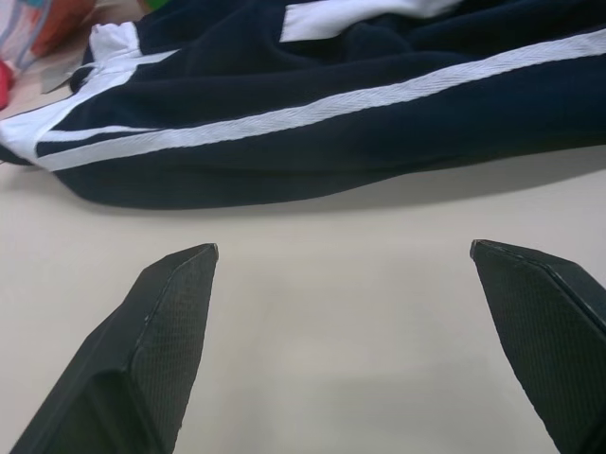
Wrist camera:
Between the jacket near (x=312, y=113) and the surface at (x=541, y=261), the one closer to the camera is the surface at (x=541, y=261).
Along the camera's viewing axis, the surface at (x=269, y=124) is 17 cm out.
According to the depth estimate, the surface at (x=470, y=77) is 14 cm from the camera.
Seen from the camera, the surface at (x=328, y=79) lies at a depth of 17 cm.
